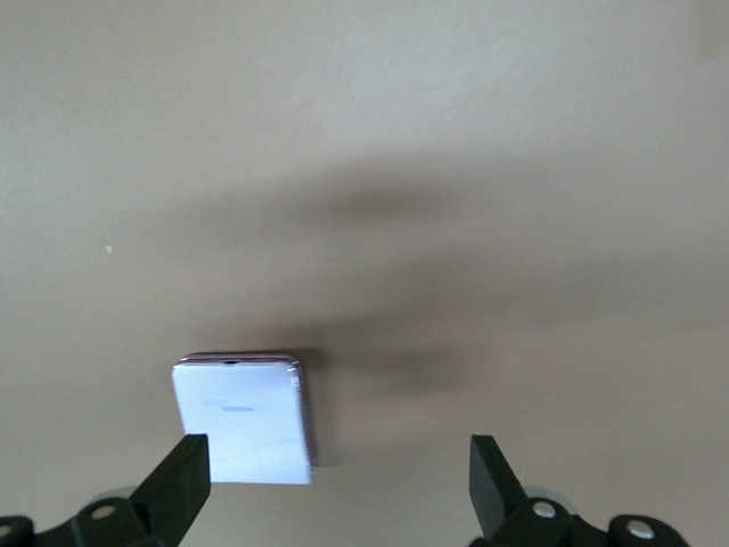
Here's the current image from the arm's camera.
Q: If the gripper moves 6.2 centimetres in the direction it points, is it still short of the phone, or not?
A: yes
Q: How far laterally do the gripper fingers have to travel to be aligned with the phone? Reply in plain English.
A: Taken left-right from the claw, the phone is located 6.1 centimetres to the left.
